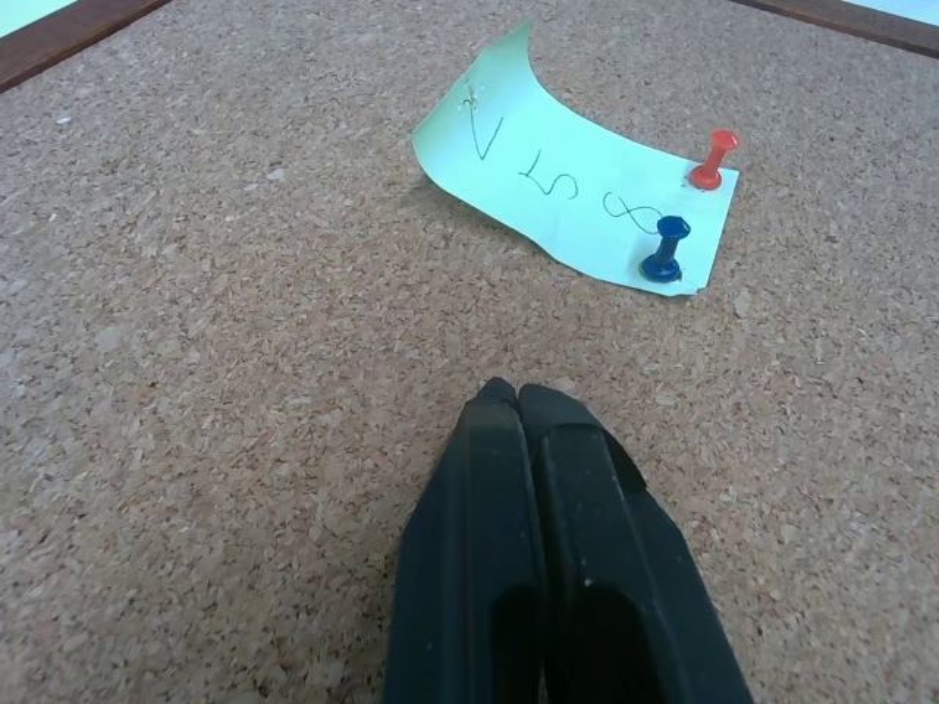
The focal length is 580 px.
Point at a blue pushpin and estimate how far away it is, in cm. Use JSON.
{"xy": [660, 267], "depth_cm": 12.7}
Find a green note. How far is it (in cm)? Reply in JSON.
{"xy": [584, 191], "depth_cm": 14.4}
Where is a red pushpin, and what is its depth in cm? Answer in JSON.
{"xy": [706, 176], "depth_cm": 14.6}
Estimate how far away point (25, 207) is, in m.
0.128
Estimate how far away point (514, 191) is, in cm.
14.0
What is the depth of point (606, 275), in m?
0.128
